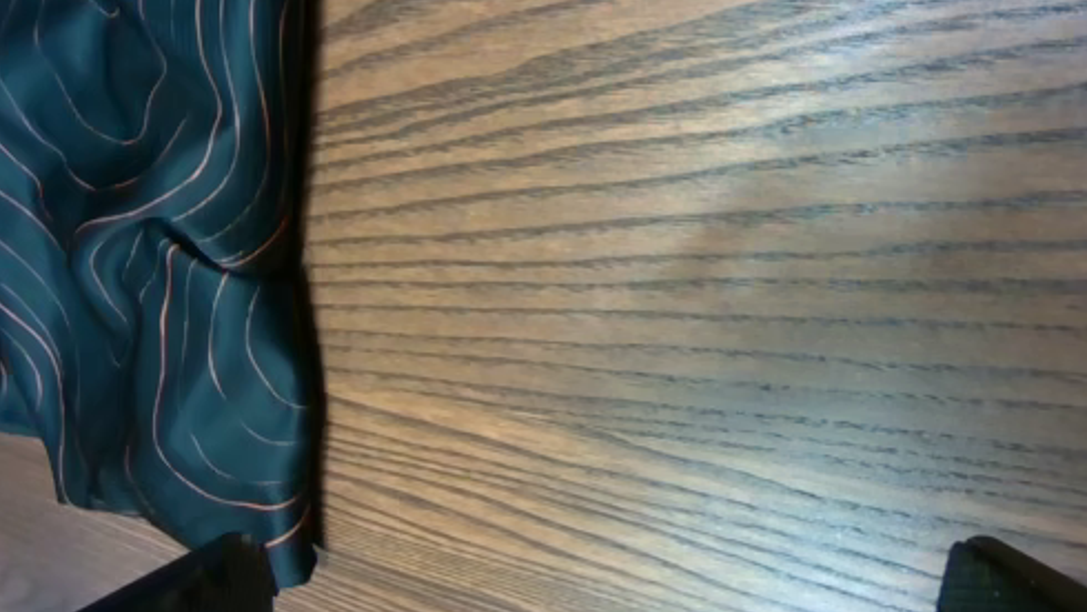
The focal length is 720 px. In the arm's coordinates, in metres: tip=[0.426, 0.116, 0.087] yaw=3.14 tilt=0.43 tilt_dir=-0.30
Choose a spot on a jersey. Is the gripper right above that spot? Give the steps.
Jersey: at (105, 205)
Spot straight below the gripper: (763, 346)
Gap right in the picture ≈ -0.232 m
Gap up in the picture ≈ 0.021 m
Picture right, in the arm's axes = (cos(yaw), sin(yaw)) = (cos(3.14), sin(3.14)) = (-1.000, 0.002)
Picture up, in the arm's axes = (-sin(yaw), cos(yaw)) = (-0.002, -1.000)
Move = gap right · picture right + gap up · picture up = -0.232 · (-1.000, 0.002) + 0.021 · (-0.002, -1.000) = (0.232, -0.021) m
Goal = tip + move = (0.426, 0.116) + (0.232, -0.021) = (0.658, 0.095) m
Length of the move = √(0.232² + (-0.021)²) = 0.233 m
Lined up (within 0.02 m)? 0.233 ≥ 0.02, so no
